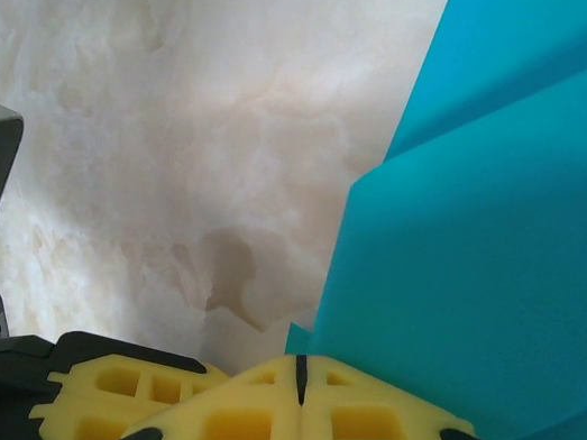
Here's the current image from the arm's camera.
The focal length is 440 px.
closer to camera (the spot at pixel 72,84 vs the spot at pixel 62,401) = spot at pixel 62,401
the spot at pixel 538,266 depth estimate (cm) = 6.9
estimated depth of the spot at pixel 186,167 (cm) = 14.0
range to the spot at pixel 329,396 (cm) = 7.3
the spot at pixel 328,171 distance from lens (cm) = 10.3
